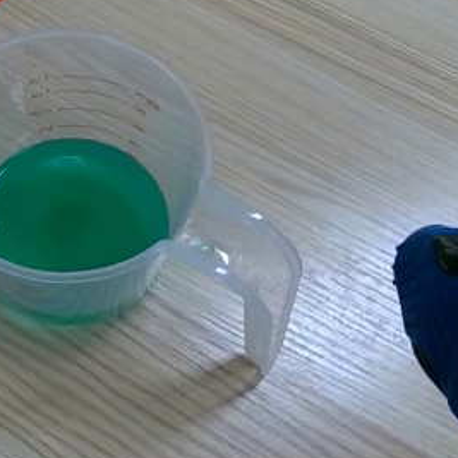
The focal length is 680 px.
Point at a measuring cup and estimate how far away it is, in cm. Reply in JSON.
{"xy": [48, 84], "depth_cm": 25.3}
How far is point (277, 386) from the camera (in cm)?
28.2
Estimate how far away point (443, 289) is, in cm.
9.9
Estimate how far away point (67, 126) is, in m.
0.28
